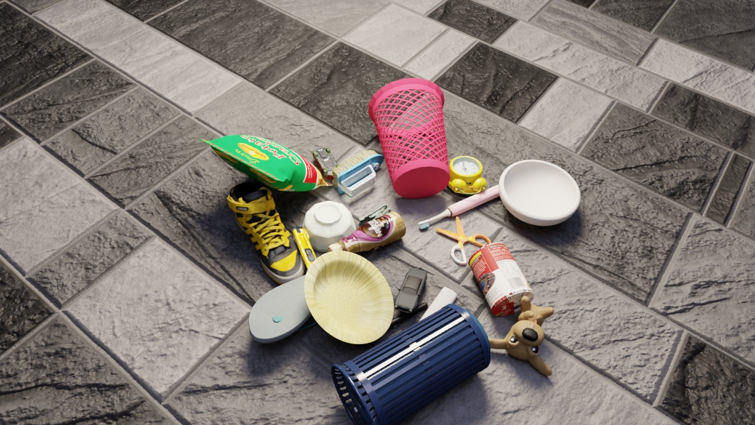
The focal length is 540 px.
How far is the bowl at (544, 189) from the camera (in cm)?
120.7
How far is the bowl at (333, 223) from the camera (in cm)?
114.6
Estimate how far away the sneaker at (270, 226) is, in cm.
109.3
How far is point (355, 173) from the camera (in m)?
1.214
